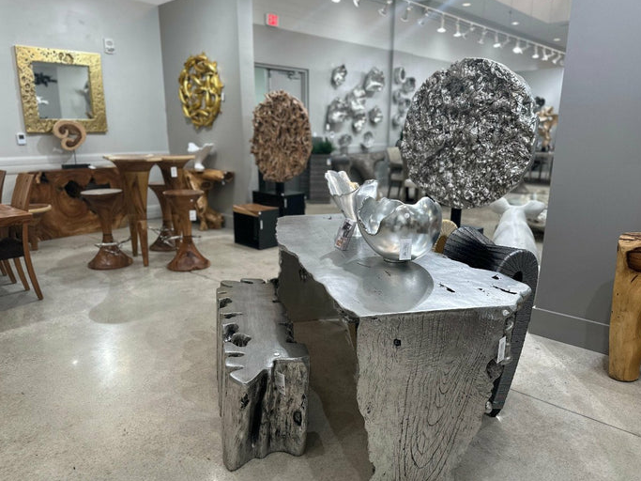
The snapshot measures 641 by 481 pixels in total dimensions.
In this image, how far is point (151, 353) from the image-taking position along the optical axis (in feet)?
8.26

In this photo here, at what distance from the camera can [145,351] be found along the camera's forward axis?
2.54 meters

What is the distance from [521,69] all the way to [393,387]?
1189 cm

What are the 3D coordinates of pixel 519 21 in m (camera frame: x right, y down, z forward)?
(4.04, -4.45, 9.14)

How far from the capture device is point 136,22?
5.62 m

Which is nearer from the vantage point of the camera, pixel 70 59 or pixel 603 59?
pixel 603 59

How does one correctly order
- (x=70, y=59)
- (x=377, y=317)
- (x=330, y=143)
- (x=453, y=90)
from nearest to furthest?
(x=377, y=317)
(x=453, y=90)
(x=70, y=59)
(x=330, y=143)

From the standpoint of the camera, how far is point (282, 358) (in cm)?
167

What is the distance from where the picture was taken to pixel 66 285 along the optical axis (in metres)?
3.58

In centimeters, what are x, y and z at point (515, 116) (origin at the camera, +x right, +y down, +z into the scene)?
(94, -59, 216)

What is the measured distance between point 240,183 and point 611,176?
3902 millimetres

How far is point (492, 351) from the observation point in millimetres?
1479

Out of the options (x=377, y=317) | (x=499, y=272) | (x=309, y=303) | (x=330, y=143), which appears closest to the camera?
(x=377, y=317)

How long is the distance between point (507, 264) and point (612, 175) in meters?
1.11

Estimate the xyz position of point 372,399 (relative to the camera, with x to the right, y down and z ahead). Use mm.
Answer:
(166, 512, 1441)

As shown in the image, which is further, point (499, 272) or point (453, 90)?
point (453, 90)

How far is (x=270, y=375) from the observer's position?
1653mm

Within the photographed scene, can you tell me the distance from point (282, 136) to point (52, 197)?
104 inches

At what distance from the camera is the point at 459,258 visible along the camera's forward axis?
2094 millimetres

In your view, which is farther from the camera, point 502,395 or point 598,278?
point 598,278

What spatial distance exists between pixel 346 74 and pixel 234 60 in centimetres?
350

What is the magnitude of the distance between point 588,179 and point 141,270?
11.4ft

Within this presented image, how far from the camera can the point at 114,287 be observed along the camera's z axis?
3.55 meters
